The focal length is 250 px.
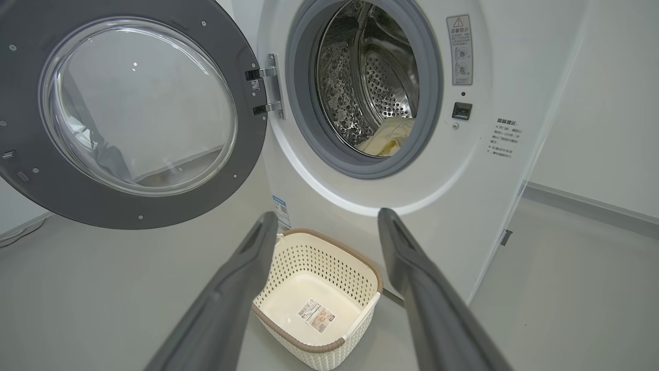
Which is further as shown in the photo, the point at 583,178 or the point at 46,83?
the point at 583,178

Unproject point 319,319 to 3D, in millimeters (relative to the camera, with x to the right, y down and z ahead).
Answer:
(-20, 305, 578)

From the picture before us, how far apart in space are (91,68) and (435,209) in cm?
55.8

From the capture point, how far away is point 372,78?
71.8cm

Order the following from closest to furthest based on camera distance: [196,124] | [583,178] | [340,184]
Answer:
1. [196,124]
2. [340,184]
3. [583,178]

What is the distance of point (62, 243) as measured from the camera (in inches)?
34.31

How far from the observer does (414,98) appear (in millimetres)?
689

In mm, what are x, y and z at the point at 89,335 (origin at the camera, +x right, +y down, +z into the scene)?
(-567, 359, 578)

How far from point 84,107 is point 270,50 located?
333 mm

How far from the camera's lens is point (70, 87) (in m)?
0.348

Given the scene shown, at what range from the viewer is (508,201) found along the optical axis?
1.092 feet

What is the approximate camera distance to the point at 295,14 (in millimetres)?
442

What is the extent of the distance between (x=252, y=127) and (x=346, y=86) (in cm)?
30.3

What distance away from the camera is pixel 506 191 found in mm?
329

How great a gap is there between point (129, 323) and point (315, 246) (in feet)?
1.600

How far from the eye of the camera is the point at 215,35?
440 millimetres

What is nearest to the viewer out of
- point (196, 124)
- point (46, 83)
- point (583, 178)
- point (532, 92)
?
point (532, 92)

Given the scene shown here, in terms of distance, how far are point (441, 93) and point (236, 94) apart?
0.377m

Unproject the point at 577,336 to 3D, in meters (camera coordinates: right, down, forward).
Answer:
(0.534, 0.325, 0.516)

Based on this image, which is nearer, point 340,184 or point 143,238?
point 340,184

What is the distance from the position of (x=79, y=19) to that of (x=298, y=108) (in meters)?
0.363

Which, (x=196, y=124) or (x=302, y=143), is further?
(x=302, y=143)

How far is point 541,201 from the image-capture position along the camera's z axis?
35.75 inches
